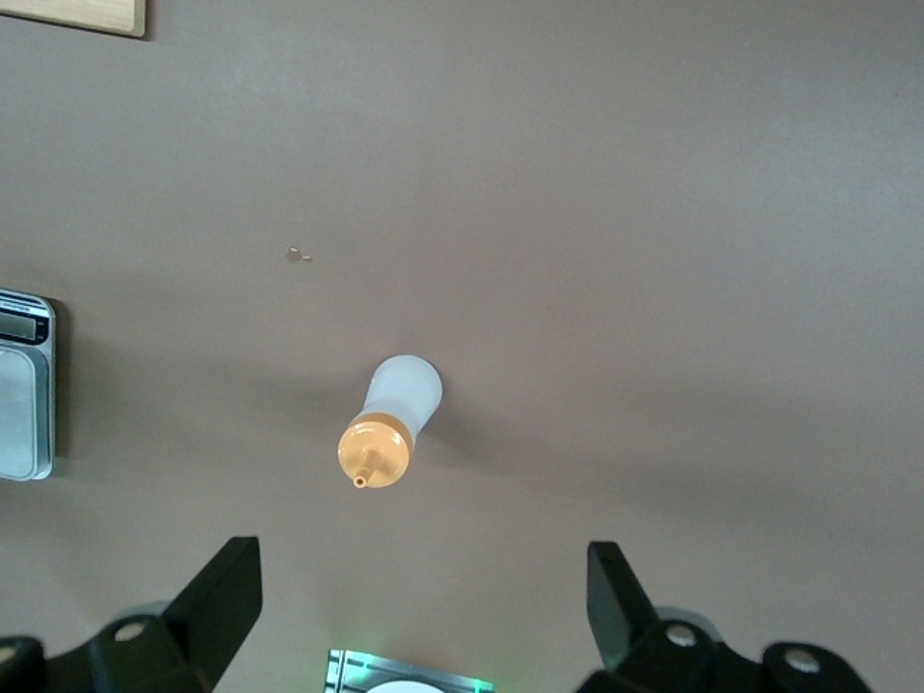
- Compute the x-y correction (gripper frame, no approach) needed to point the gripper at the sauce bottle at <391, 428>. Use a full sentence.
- The alignment correction needed for the sauce bottle at <391, 428> in the end effector's frame is 4.0 cm left and 2.5 cm down.
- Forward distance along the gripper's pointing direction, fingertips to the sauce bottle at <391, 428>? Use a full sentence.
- The forward distance from the fingertips along the tool axis to the sauce bottle at <391, 428> is 24.0 cm.
